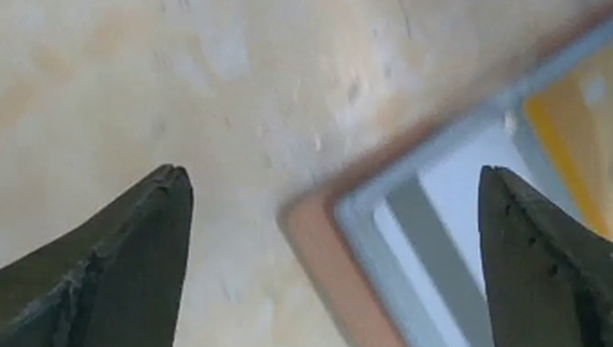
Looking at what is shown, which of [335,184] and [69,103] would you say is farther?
[335,184]

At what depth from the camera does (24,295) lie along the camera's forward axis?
8.8 cm

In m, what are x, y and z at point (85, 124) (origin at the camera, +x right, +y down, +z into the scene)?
(-0.062, -0.014, 0.221)

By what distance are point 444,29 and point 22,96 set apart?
13.0cm

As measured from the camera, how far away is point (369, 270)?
232mm

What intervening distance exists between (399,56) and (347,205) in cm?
5.2

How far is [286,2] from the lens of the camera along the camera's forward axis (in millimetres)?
234

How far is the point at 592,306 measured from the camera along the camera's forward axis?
0.084 metres

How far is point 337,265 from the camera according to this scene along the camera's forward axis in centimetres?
23.9

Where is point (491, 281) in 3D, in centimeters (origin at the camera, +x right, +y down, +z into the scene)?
(3.2, 1.9, 13.7)

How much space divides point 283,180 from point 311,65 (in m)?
0.036

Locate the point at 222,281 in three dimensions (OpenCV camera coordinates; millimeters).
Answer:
(-24, 31, 233)

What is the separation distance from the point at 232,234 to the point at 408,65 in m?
0.076

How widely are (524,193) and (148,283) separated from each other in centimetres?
6.1

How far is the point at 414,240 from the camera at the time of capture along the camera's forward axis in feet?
0.755

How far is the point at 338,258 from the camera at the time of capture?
23.9 cm

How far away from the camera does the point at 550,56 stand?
255 mm

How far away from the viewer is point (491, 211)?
0.136 m
